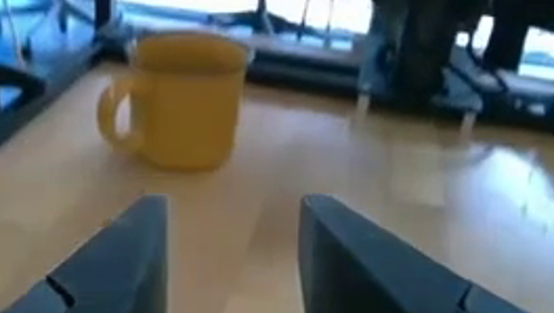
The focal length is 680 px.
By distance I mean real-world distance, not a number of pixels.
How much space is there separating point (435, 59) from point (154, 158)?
0.328 meters

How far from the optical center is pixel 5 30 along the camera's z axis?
302.6 cm

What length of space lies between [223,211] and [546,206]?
0.277 metres

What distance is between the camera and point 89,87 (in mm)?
721

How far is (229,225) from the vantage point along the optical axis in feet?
1.743

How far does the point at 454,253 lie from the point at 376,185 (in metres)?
0.099

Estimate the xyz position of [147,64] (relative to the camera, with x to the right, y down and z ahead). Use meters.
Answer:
(-0.117, -0.083, 0.599)

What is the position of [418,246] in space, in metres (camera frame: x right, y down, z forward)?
(0.102, 0.067, 0.544)

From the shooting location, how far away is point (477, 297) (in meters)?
0.077

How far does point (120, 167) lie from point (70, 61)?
209 mm

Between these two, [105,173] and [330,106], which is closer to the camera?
[105,173]

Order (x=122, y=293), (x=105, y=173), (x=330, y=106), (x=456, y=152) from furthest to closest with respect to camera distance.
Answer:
(x=330, y=106), (x=456, y=152), (x=105, y=173), (x=122, y=293)

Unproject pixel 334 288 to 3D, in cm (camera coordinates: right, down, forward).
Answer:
(0.7, 1.7, 9.2)

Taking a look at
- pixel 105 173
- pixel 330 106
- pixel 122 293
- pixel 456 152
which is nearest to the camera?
pixel 122 293

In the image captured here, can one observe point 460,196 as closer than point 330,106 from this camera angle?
Yes

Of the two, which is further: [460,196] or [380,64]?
[380,64]

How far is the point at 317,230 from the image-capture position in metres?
0.097

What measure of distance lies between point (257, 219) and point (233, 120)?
99 mm

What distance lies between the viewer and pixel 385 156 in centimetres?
67.0

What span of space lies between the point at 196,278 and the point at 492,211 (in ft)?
0.885

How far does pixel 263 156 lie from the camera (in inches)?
25.06

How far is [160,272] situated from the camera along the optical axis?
89 millimetres

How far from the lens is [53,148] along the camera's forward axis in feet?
1.948
